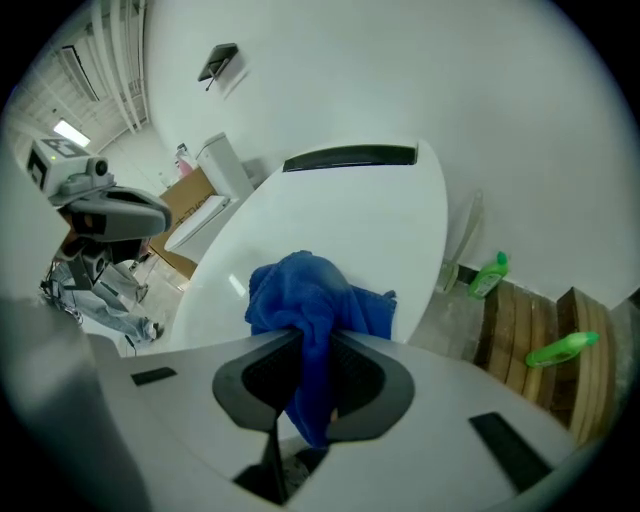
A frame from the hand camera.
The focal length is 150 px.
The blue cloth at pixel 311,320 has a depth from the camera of 99 mm.
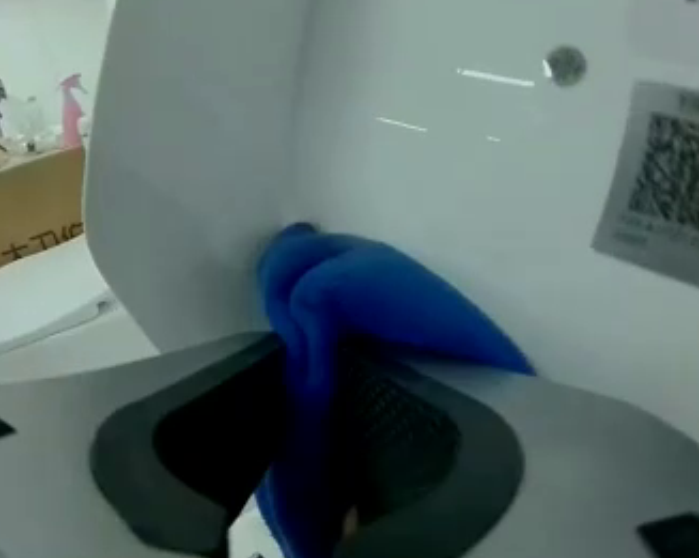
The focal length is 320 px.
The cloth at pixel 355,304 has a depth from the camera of 111 mm.
